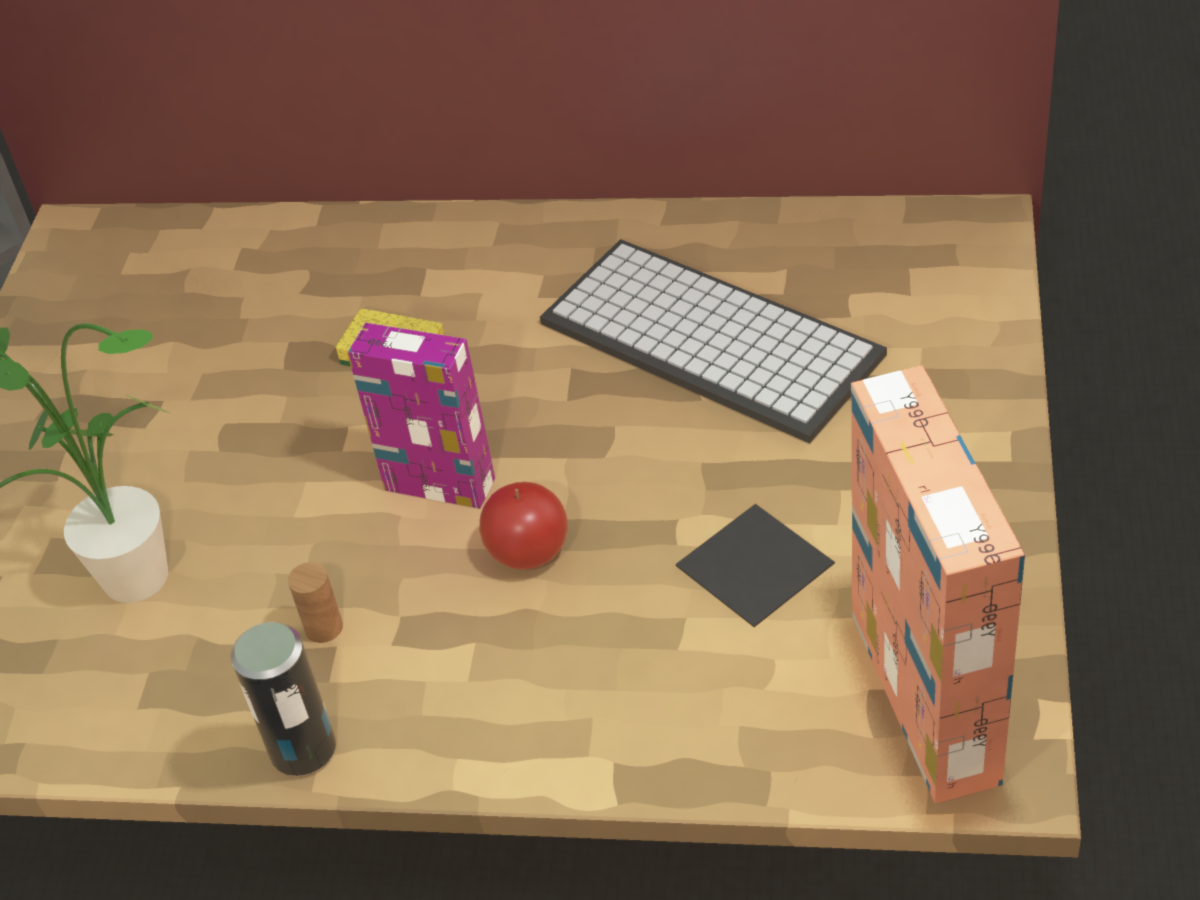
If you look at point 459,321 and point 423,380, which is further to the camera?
point 459,321

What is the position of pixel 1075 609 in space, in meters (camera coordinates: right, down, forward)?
(0.569, 0.191, 2.254)

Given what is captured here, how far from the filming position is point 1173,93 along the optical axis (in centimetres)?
291.5

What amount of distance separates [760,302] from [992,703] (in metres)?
0.558

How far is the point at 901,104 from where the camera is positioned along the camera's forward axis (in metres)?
1.792

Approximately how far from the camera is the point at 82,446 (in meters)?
1.495

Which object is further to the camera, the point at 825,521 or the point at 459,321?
the point at 459,321

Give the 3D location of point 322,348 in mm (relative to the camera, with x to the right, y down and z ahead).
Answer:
(-265, -97, 1802)

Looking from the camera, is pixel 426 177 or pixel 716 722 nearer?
pixel 716 722

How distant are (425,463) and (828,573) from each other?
0.355 metres

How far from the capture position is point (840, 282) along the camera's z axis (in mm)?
1793

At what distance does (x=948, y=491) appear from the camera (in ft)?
4.090

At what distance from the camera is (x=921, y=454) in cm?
127.2

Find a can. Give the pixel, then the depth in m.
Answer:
[284,698], 1.389 m

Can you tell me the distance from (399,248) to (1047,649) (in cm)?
77.9

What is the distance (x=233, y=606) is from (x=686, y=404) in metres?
0.438

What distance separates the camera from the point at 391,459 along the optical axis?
162.8 cm

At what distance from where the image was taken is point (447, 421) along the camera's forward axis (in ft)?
5.133
